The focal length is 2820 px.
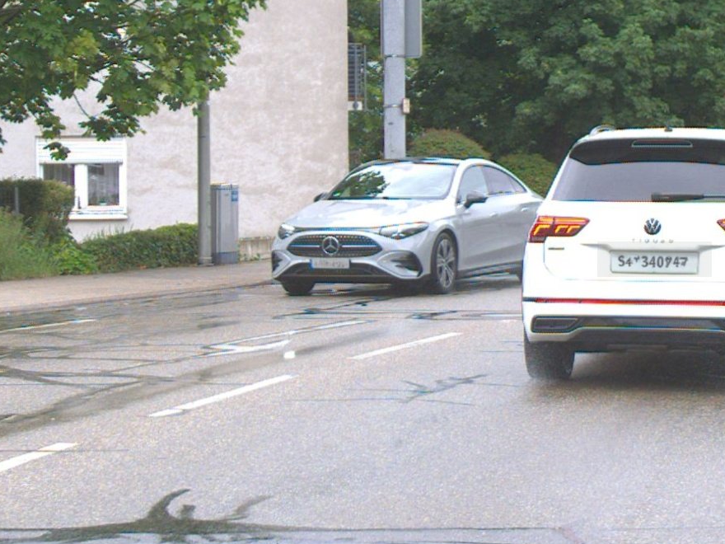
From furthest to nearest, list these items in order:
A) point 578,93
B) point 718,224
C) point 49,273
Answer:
point 578,93 → point 49,273 → point 718,224

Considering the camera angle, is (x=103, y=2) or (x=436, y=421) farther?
(x=103, y=2)

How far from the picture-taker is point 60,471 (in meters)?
13.0

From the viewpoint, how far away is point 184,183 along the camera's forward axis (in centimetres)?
4564

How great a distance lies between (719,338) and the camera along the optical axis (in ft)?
55.5

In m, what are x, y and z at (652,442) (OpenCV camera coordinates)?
(1.49, 0.87, 14.64)

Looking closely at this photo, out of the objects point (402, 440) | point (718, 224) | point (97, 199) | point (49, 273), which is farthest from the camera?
point (97, 199)

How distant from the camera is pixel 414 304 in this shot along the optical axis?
26839 millimetres

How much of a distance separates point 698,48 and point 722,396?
33.6 metres

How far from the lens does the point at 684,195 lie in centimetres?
1696

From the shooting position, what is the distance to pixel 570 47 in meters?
50.6

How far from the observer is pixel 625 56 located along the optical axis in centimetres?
4931

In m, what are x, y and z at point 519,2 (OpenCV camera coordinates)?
(2.78, -4.73, 50.08)

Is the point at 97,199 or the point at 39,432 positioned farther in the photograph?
the point at 97,199

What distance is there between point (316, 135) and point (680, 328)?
29.1 metres

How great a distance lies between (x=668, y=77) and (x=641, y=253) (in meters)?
33.5

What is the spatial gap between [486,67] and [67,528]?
132ft

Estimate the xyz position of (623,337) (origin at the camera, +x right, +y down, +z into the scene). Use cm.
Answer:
(156, 39, 1701)

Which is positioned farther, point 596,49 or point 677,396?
point 596,49

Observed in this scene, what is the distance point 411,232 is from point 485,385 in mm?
11341

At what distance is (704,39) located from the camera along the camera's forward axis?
166ft

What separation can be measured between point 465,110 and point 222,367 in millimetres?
32637

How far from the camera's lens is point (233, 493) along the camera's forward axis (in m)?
12.6
